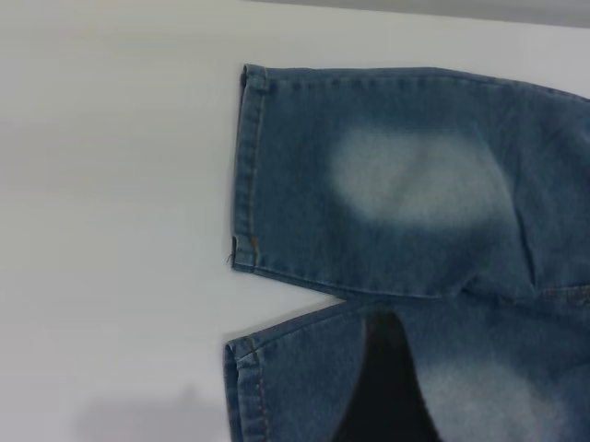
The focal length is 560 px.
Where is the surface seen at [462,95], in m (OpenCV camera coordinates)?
(0.157, -0.131, 0.556)

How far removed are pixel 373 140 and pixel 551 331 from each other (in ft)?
0.736

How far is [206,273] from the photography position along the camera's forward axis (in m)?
0.445

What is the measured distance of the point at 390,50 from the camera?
0.566 metres

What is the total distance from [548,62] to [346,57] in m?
0.225

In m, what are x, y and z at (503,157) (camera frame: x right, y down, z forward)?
(0.192, -0.068, 0.540)

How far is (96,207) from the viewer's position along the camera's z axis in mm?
446

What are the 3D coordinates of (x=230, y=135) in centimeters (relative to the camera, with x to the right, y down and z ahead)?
(-6.2, -8.1, 49.4)

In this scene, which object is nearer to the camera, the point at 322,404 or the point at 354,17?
the point at 322,404

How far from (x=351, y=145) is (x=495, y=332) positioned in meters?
0.203

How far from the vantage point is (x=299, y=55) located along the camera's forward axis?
541 millimetres

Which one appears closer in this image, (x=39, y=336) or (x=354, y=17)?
(x=39, y=336)

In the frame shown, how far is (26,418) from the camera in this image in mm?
383

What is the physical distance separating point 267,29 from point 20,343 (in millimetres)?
350

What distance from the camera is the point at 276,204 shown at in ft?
1.560

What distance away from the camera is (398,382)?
0.312 ft

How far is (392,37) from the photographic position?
22.57 inches

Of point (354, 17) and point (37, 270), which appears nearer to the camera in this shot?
point (37, 270)

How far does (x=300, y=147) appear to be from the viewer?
500 mm

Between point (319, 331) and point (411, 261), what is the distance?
0.329 feet

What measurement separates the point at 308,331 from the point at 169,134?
8.00 inches
